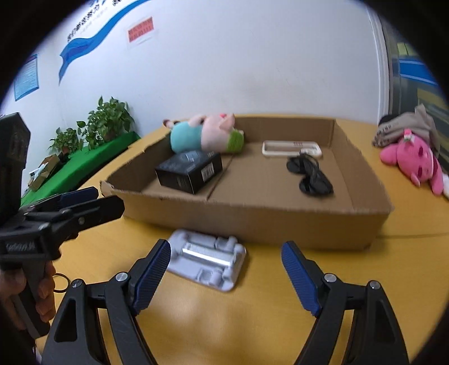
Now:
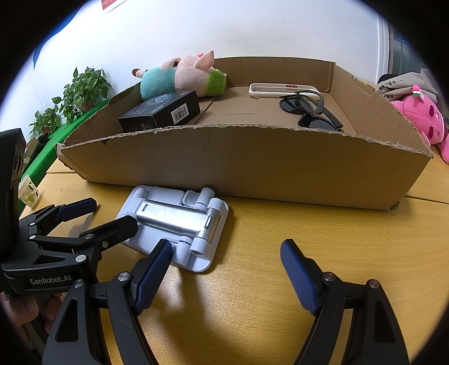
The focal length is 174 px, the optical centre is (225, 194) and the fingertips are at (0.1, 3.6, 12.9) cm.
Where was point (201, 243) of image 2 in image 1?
[229, 272]
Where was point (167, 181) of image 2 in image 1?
[202, 228]
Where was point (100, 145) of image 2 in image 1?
[155, 199]
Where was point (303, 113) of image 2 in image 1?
[304, 175]
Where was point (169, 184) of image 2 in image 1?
[203, 230]
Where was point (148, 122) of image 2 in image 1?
[183, 178]
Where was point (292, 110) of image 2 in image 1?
[296, 172]
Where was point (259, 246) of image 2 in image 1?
[269, 276]
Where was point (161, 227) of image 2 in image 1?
[201, 261]
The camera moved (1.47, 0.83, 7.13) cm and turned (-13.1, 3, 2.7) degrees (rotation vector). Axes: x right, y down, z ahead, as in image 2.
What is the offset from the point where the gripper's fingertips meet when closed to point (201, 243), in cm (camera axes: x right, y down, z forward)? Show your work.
Same point in image 1: (229, 272)
Lens distortion: too large to triangulate
Depth by eye ≈ 10.9 cm
Right of the camera ≈ -1.6 cm
Down from the camera ≈ 3.2 cm
Offset = (right, down, depth) - fingertips = (-1.6, 3.2, 10.9) - (0.1, 3.6, 12.9) = (-1.7, -0.4, -2.0) cm
Between the fingers? yes
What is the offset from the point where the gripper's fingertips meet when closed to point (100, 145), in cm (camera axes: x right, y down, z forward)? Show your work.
Same point in image 1: (155, 199)
Lens distortion: too large to triangulate
Depth by eye ≈ 11.5 cm
Right of the camera ≈ -10.7 cm
Down from the camera ≈ -4.2 cm
Offset = (right, down, depth) - fingertips = (-10.7, -4.2, 11.5) - (0.1, 3.6, 12.9) = (-10.8, -7.8, -1.4) cm
Between the fingers? no
